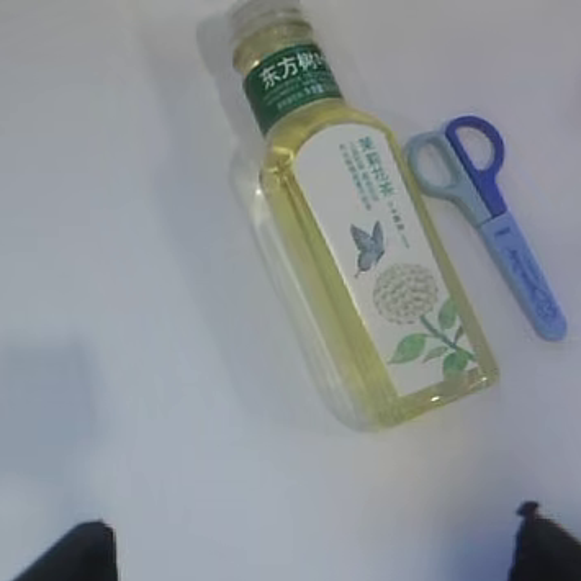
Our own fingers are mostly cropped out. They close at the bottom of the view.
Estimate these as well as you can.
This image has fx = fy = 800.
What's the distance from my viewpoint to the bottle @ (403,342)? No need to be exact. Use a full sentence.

The distance between the lens and the bottle @ (403,342) is 332 mm.

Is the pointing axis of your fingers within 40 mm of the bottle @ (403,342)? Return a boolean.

False

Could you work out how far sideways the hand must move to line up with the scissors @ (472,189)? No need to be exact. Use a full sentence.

The side-to-side move that centers the gripper on the scissors @ (472,189) is 82 mm to the right.

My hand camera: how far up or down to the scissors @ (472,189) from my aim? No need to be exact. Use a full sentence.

Seen from the wrist camera, the scissors @ (472,189) sit off the gripper axis vertically, at 10 mm up.

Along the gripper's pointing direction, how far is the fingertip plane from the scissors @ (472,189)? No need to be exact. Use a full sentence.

The remaining forward travel before the fingers are even with the scissors @ (472,189) is 311 mm.

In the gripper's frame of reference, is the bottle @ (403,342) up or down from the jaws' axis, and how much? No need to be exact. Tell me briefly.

You'd move 38 mm down.

